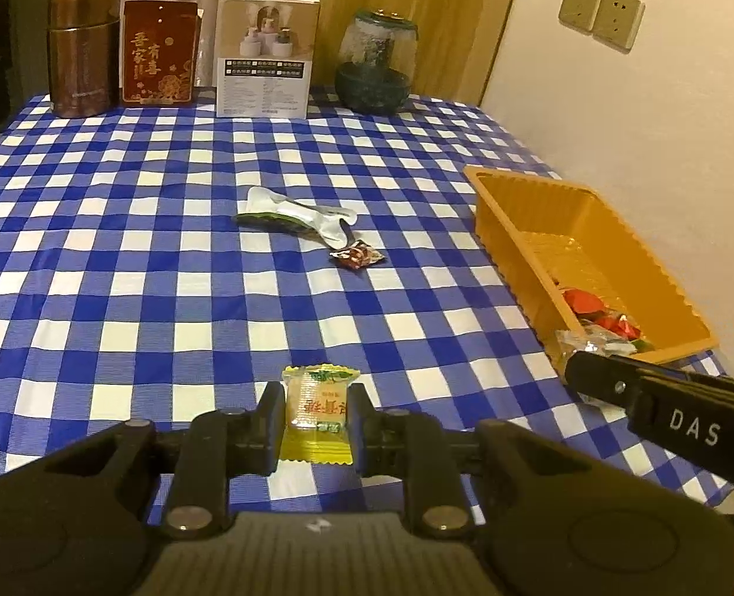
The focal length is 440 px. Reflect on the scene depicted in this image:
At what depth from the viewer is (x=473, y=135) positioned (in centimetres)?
71.2

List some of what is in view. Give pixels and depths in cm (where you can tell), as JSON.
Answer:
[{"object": "white box", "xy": [268, 61], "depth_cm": 52.8}, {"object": "red box", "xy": [159, 53], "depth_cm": 49.5}, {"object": "small red-brown candy", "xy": [357, 255], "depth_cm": 38.2}, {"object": "glass jar", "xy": [376, 61]}, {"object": "brown canister", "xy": [84, 58], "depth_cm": 44.4}, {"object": "white-green pouch", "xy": [297, 213], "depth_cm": 40.0}]

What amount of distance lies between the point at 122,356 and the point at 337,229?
216 millimetres

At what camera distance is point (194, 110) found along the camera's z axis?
571 millimetres

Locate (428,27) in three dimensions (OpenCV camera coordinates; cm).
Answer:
(12.6, -49.3, 69.1)

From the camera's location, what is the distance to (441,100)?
808mm

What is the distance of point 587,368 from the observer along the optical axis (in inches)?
7.14

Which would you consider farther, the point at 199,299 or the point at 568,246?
the point at 568,246

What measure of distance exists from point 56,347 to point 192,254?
14.5 cm

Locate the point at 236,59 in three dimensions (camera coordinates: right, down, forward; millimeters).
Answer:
(-170, -326, 514)

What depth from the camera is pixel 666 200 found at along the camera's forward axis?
1.605 feet

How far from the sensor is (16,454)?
189mm

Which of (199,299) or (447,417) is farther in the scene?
(199,299)

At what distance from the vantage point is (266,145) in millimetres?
526

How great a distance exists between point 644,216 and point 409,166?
35.2 centimetres

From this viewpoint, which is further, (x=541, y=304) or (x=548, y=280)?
(x=541, y=304)

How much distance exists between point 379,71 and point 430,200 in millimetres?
256

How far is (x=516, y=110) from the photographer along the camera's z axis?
29.71 inches
